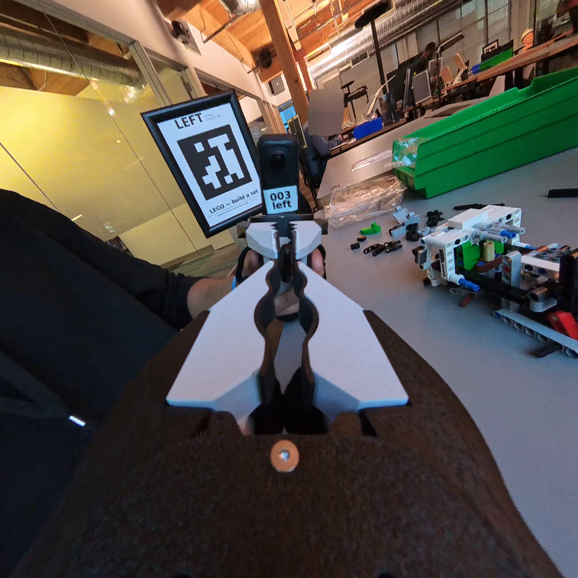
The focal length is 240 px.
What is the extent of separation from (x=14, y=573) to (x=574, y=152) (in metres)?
0.658

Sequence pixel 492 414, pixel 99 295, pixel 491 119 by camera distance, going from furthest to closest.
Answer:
pixel 491 119 → pixel 99 295 → pixel 492 414

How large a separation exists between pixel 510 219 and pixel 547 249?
0.044 m

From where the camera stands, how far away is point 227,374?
0.070 m

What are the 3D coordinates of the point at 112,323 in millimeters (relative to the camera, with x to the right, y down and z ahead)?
(-208, 41, 285)

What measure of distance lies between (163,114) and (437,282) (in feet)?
2.257

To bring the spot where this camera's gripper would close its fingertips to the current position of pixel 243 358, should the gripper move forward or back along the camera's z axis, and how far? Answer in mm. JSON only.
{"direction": "back", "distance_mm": 77}

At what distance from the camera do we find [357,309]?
9.6 cm

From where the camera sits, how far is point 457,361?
7.19 inches

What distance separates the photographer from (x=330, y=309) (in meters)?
0.095

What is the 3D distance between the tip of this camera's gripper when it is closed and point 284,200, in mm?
161

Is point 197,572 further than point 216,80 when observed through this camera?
No

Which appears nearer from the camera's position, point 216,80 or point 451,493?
point 451,493

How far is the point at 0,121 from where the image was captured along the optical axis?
4.394 ft

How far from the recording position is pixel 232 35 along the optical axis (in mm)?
4912

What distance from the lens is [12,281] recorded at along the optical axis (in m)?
0.233

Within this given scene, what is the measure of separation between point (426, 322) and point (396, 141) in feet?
1.677

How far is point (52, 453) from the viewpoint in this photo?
0.192m

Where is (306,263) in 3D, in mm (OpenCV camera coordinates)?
(15, -21, 201)

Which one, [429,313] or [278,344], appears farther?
[278,344]

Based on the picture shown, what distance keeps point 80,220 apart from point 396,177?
76.43 inches

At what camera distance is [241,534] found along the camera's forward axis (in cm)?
4.0

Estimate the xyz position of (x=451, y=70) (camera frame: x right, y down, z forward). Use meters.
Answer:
(2.709, -3.642, 4.038)

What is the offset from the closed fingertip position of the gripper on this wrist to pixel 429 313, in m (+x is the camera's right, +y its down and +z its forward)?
(0.134, 0.039, 0.079)

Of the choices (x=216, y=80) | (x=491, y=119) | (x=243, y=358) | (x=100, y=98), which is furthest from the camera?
(x=216, y=80)

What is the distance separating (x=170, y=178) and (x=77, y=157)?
2.712ft

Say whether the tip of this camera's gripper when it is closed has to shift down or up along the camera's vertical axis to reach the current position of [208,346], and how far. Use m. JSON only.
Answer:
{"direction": "down", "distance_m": 0.034}
